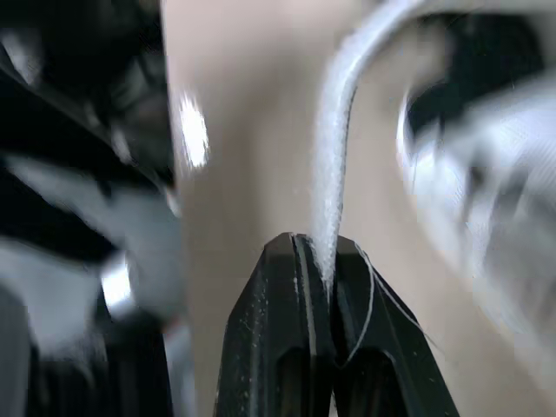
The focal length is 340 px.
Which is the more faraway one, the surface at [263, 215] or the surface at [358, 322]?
The surface at [263, 215].
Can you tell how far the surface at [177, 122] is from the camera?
23.1 cm.
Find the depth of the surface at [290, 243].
7.3 cm.
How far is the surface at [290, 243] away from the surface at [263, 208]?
10.1 cm.
